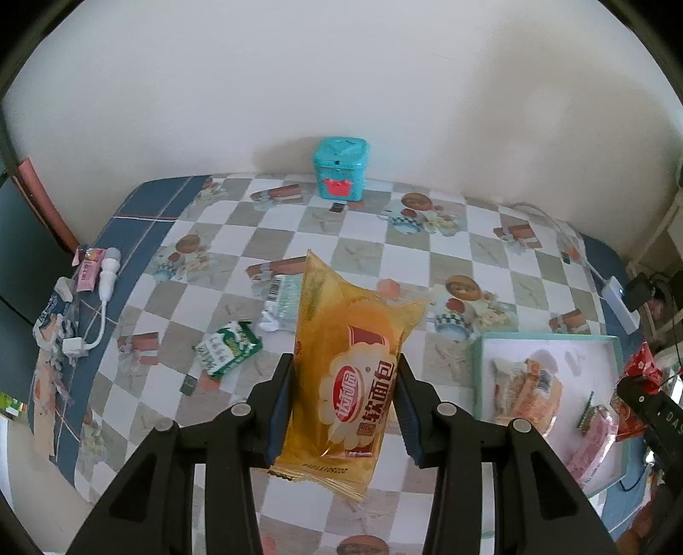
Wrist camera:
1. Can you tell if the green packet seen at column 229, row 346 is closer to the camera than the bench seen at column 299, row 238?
yes
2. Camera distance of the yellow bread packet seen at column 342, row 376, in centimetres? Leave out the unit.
8.9
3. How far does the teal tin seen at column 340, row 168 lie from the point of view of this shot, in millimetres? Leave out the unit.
354
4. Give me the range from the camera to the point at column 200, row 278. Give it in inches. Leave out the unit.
13.7
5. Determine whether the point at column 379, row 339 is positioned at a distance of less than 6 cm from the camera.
no
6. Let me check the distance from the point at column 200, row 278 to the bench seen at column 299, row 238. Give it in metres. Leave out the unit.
0.159
